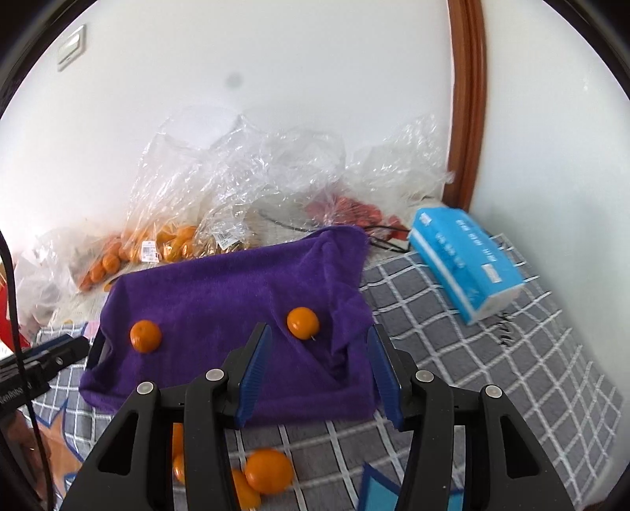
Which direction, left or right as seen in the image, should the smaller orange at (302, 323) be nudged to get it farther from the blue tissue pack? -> left
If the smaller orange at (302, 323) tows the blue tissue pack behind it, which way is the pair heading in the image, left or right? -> left
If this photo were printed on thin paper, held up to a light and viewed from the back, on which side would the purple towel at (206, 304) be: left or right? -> right
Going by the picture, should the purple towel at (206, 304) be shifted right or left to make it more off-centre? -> left
